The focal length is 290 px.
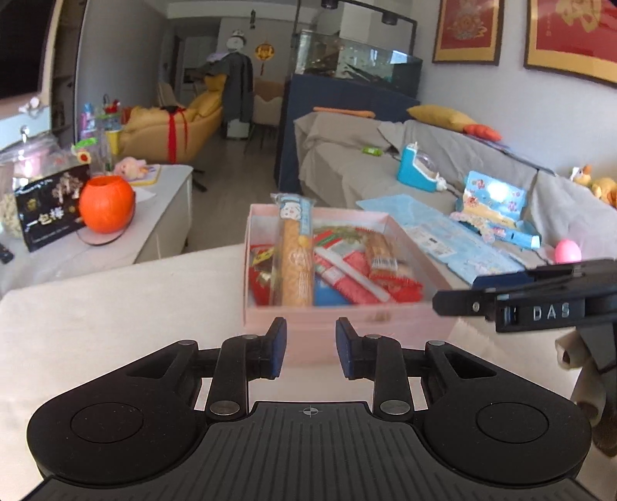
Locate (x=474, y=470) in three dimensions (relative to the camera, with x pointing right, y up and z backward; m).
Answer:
(0.031, -0.041, -0.036)

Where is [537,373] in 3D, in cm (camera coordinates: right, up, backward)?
(27.0, -14.0, -23.9)

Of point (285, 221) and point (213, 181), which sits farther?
point (213, 181)

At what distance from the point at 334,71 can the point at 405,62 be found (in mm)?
591

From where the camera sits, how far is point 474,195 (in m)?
1.000

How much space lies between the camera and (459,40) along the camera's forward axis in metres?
1.346

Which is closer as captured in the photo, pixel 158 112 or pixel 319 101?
pixel 158 112

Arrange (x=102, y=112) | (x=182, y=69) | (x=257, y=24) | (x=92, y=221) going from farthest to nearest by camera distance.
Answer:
1. (x=182, y=69)
2. (x=257, y=24)
3. (x=102, y=112)
4. (x=92, y=221)

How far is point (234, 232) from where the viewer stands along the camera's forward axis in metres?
1.544

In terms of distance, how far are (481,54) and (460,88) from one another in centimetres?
31.5

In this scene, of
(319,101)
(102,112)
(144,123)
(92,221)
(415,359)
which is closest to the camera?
(415,359)

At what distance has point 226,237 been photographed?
1.485 m

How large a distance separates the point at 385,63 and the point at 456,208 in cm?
160.2

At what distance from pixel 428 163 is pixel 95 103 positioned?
3.499 m

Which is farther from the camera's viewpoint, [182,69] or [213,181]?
[182,69]

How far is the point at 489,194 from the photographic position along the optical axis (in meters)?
0.972

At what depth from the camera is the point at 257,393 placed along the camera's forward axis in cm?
21.0

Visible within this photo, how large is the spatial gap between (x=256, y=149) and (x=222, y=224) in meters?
2.090

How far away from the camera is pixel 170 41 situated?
4.020 meters

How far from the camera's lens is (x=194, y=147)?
1.760m

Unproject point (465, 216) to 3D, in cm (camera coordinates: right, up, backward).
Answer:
(49.4, 12.0, -81.4)

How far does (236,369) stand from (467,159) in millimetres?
1498

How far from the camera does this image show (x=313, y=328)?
21.7 cm
